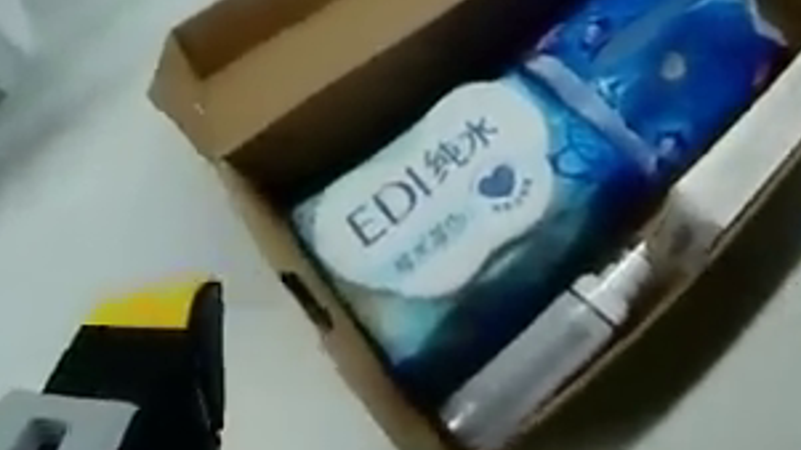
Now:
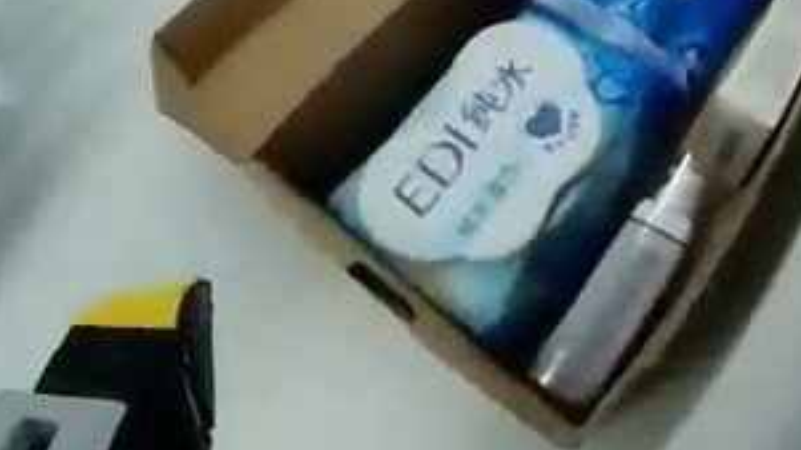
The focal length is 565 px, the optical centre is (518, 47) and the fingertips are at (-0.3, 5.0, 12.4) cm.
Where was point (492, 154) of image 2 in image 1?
[443, 203]
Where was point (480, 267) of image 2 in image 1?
[411, 303]
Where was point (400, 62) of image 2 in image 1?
[382, 100]
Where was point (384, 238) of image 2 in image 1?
[329, 257]
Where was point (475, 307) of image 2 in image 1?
[398, 338]
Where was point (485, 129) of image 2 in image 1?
[442, 178]
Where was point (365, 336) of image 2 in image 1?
[289, 339]
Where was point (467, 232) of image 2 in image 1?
[403, 269]
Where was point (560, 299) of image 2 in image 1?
[481, 351]
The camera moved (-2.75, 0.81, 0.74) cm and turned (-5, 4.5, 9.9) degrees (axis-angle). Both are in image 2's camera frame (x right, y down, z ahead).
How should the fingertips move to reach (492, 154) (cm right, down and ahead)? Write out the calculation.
Same point in image 1: (443, 203)
Lens distortion: small
Corrected for the turn = (443, 203) rotated by (5, -4.5, -9.9) degrees = (423, 167)
Disparity in x = 423 − 492 = -69 px
Pixels from centre = 423 − 518 = -95 px
Depth = (focal length × move right − pixels from centre × move ahead) / disparity = (565 × (-2.75) − (-95) × 0.74) / (-69) = (-1553.75 − (-70.3)) / (-69) = -1483.45 / (-69) = 21.5 cm
Right of the camera = (x − centre x) × depth / focal length = (492 − 518) × 21.5 / 565 = -1.0 cm
Down from the camera = (y − centre y) × depth / focal length = (154 − 47) × 21.5 / 565 = 4.1 cm
Offset = (right, down, depth) − fingertips = (-1.0, 4.1, 21.5) − (-0.3, 5.0, 12.4) = (-0.7, -0.9, 9.1) cm
Would the fingertips close on that exact spot? no
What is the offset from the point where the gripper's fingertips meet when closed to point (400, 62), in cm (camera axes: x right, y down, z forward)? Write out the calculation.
Same point in image 1: (382, 100)
Lens distortion: small
Corrected for the turn = (382, 100) rotated by (5, -4.5, -9.9) degrees = (342, 78)
Disparity in x = 342 − 400 = -58 px
Pixels from centre = 342 − 518 = -176 px
Depth = (focal length × move right − pixels from centre × move ahead) / disparity = (565 × (-2.75) − (-176) × 0.74) / (-58) = (-1553.75 − (-130.24)) / (-58) = -1423.51 / (-58) = 24.5 cm
Right of the camera = (x − centre x) × depth / focal length = (400 − 518) × 24.5 / 565 = -5.1 cm
Down from the camera = (y − centre y) × depth / focal length = (62 − 47) × 24.5 / 565 = 0.7 cm
Offset = (right, down, depth) − fingertips = (-5.1, 0.7, 24.5) − (-0.3, 5.0, 12.4) = (-4.8, -4.3, 12.1) cm
Would the fingertips close on that exact spot? no
